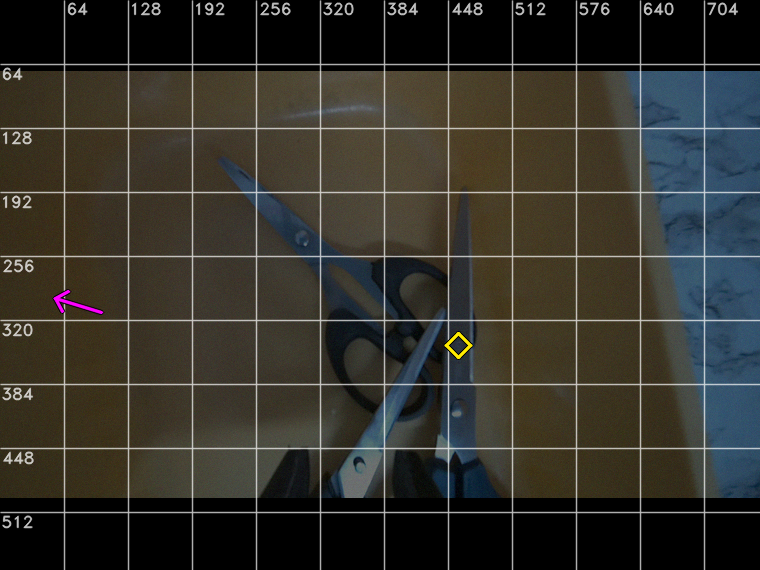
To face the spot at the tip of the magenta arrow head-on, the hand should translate 3.5 inches left and 1.8 inches up.
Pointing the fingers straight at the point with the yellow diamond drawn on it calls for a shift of 1.6 inches right and 0.7 inches up.
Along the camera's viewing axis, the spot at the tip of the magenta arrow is 3.6 inches out.
